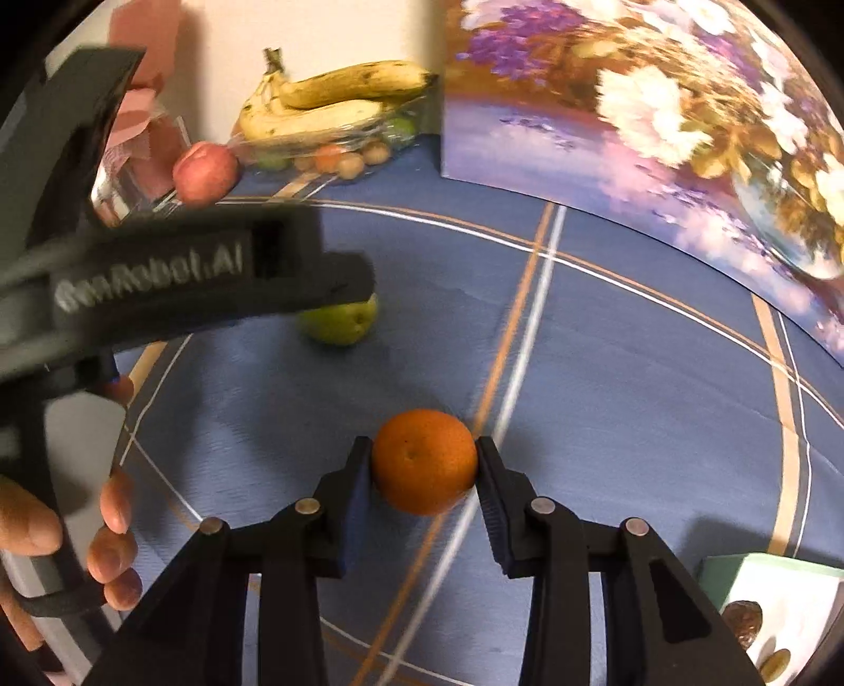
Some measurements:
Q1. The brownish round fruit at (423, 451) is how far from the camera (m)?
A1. Close to 0.100 m.

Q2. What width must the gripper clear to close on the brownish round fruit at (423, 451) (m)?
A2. About 0.035 m, judging by the image.

